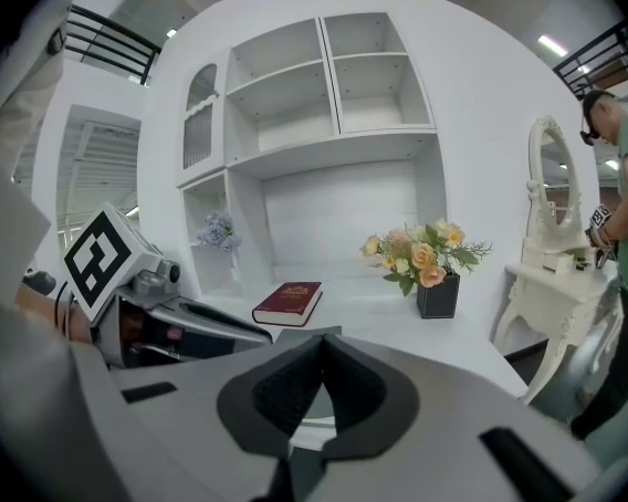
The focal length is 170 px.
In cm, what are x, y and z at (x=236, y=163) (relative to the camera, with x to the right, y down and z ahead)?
(-27.5, -30.8, 52.6)

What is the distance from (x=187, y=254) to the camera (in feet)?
3.383

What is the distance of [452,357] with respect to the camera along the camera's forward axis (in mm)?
232

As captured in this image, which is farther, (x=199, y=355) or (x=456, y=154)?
(x=456, y=154)

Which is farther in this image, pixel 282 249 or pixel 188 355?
pixel 282 249

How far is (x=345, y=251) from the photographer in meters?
0.742

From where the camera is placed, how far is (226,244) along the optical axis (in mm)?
521

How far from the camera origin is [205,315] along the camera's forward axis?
0.514ft

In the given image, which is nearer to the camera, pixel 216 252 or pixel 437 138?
pixel 437 138

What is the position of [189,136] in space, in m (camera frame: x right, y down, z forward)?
(-0.541, -0.492, 0.553)

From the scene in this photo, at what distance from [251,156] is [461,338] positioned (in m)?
0.780

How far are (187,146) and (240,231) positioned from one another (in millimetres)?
464

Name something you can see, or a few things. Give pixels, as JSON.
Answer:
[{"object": "white dressing table", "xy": [547, 271]}]

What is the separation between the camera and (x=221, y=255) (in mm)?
842

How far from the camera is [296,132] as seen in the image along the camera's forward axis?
0.689 metres

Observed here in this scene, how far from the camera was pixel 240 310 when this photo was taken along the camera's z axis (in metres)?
0.555

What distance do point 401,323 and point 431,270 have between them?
8.49 inches

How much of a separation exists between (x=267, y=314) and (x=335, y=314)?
0.197m
